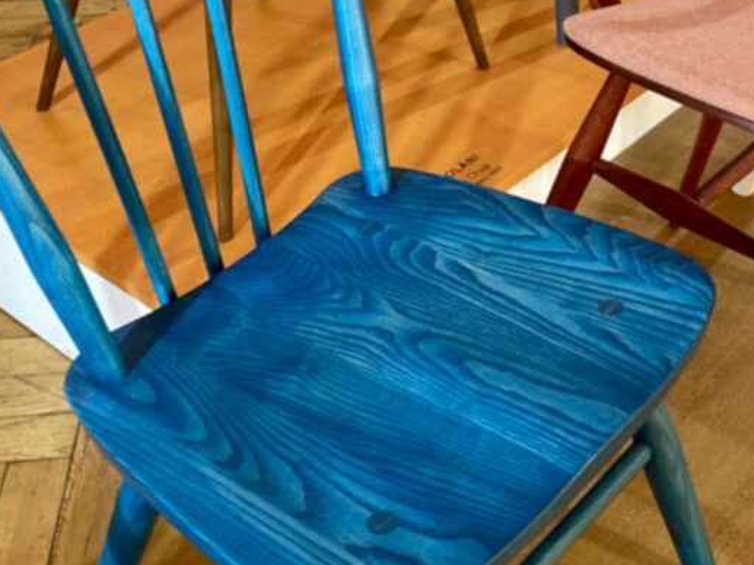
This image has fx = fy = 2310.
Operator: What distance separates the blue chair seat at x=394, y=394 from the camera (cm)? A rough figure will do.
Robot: 157 cm or so.
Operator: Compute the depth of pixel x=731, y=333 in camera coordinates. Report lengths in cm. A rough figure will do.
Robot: I'd estimate 212 cm.
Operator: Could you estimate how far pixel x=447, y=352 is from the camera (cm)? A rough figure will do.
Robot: About 160 cm.
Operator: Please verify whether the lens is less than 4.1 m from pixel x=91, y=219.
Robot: Yep.
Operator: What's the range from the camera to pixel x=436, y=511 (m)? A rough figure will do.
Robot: Roughly 1.50 m.
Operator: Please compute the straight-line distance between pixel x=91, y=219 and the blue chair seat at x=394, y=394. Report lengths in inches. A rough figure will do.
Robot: ~26 in
